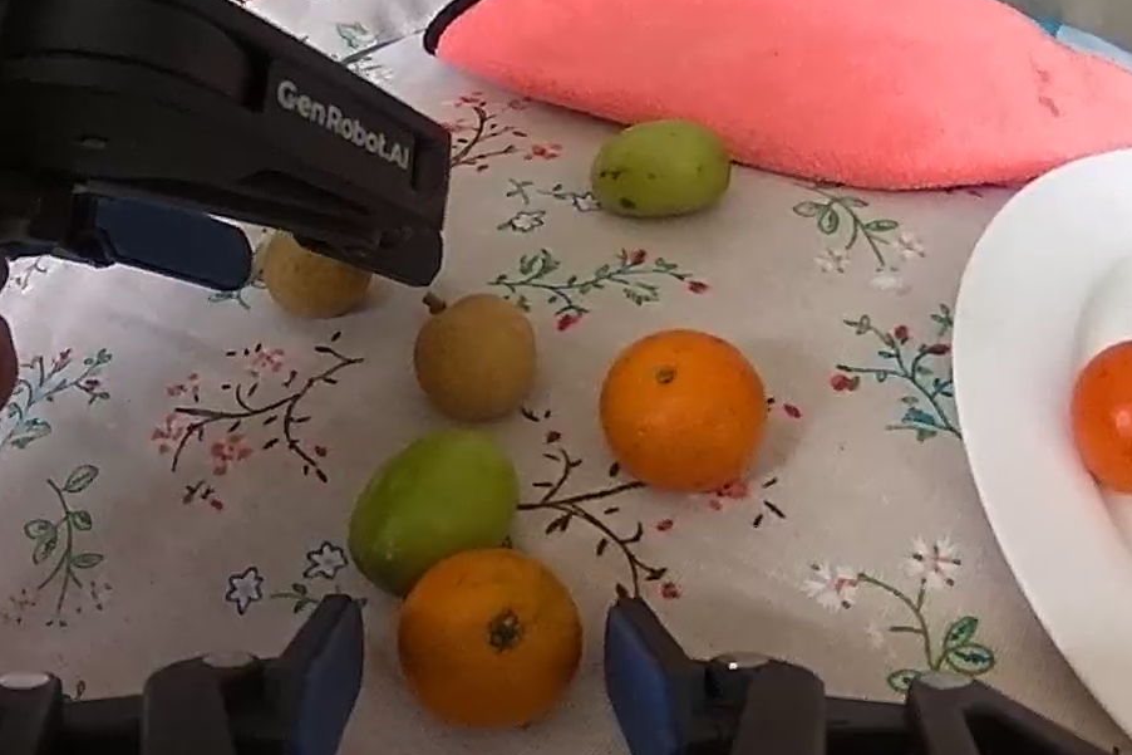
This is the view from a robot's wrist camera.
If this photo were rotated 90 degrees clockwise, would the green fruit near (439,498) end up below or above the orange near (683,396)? Above
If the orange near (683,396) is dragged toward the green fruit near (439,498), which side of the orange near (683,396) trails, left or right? Right
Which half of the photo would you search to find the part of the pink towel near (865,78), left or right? Right
